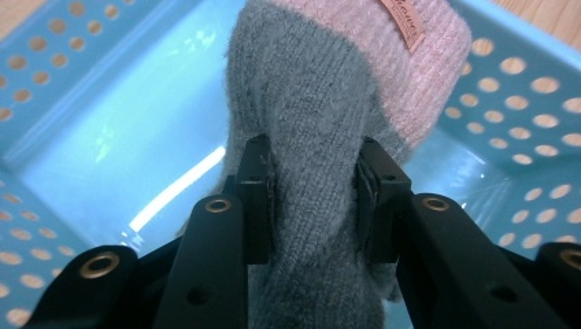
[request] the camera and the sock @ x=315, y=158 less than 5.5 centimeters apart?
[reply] no
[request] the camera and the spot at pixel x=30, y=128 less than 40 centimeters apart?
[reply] yes
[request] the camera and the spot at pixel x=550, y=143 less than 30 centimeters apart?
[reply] yes
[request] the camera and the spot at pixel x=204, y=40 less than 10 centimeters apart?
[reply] no
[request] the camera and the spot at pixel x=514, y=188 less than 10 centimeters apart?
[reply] no
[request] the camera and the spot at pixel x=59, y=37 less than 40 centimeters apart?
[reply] yes
